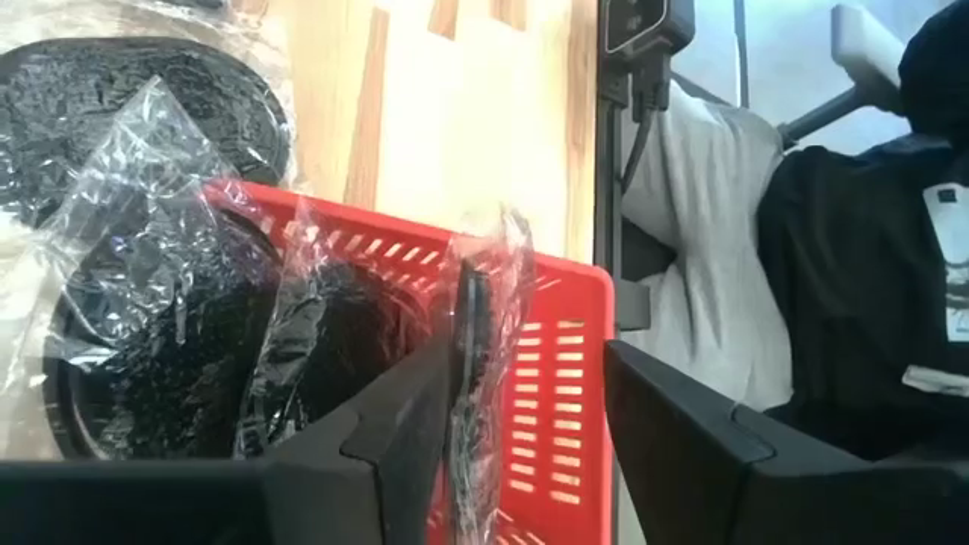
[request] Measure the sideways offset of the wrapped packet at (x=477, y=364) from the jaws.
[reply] Left 1.2 centimeters
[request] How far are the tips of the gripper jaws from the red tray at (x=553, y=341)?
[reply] About 11.2 centimeters
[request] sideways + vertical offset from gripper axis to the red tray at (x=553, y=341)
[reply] Right 1.9 centimeters and down 4.6 centimeters
